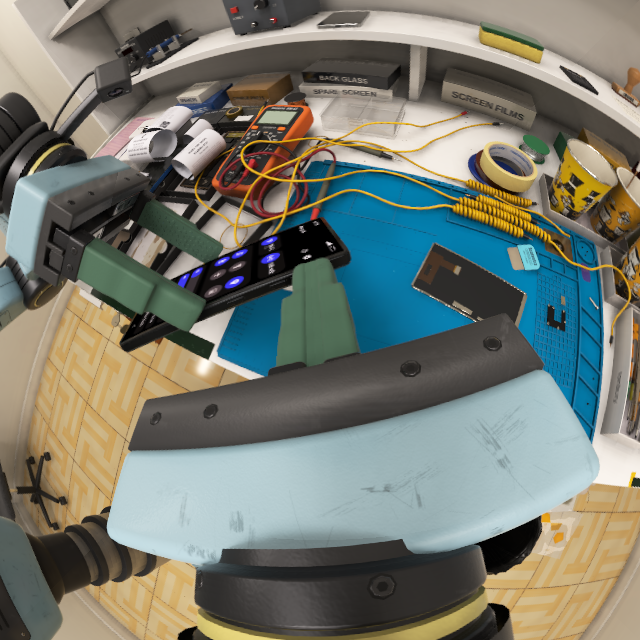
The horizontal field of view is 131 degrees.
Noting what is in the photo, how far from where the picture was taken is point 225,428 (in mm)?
61

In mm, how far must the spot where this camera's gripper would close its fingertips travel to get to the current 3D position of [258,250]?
64

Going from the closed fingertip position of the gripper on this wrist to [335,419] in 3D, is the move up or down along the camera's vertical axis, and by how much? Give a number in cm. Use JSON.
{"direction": "down", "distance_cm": 4.4}

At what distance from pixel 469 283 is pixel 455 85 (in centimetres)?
41.9

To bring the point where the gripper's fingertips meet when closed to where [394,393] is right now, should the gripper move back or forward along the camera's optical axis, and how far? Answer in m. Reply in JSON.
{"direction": "back", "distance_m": 0.095}

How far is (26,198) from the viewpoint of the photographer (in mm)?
73

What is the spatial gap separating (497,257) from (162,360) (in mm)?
1304

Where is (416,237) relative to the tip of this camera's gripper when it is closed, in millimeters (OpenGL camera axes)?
(114, 72, -152)

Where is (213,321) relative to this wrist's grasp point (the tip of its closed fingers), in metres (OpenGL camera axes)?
(-0.122, -0.025, -0.160)

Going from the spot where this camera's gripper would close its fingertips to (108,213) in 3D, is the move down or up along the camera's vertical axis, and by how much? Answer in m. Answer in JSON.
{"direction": "up", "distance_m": 0.047}

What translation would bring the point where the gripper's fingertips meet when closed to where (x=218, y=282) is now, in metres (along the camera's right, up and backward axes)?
(-0.063, 0.001, -0.020)

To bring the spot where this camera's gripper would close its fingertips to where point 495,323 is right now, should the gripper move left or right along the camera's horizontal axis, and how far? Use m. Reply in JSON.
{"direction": "right", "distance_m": 0.046}

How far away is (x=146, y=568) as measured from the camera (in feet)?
1.022

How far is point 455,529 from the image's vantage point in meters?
0.031

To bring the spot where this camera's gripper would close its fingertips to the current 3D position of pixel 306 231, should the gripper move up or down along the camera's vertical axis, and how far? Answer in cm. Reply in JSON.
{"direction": "up", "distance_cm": 3.9}

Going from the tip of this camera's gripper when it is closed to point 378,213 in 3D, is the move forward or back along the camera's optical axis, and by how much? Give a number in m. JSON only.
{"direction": "forward", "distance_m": 0.170}

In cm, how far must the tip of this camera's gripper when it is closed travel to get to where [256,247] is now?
7.2

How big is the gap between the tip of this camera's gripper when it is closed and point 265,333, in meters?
0.157

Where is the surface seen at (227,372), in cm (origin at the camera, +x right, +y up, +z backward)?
(-37.5, -21.3, -108.1)

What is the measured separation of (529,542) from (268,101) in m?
1.314
